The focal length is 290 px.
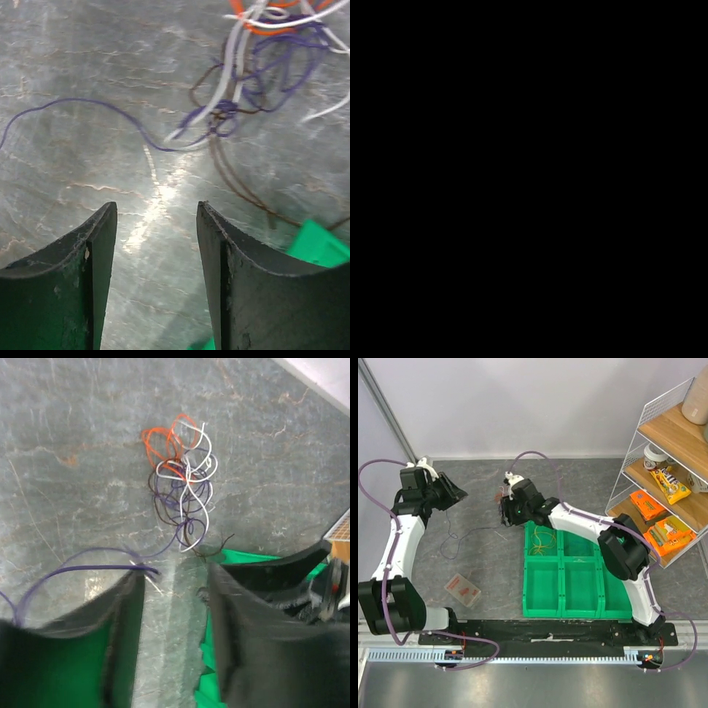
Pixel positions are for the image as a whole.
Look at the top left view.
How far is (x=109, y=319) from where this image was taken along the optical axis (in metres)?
0.257

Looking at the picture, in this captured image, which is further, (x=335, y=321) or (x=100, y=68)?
(x=100, y=68)

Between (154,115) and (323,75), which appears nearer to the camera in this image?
(323,75)

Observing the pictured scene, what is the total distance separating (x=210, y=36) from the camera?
0.220 meters

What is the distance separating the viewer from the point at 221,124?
22.1cm

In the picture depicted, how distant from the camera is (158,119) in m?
0.235

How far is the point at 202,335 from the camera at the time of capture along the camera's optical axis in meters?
0.232

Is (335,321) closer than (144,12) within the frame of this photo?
Yes

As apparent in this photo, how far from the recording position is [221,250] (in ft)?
0.312

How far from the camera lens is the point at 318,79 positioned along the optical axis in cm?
20.1

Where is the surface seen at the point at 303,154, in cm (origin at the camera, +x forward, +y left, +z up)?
(20.5, -9.1, 1.4)

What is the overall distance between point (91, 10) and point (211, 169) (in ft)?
0.583

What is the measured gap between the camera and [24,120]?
0.907 ft

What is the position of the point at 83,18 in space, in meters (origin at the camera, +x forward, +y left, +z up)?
(0.252, 0.083, 0.142)

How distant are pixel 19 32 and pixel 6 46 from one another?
22 mm

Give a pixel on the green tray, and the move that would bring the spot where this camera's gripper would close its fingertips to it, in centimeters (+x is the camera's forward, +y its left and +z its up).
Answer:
(314,244), offset (2.0, -9.1, -2.2)

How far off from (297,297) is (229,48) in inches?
8.09

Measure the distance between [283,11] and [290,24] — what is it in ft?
0.043
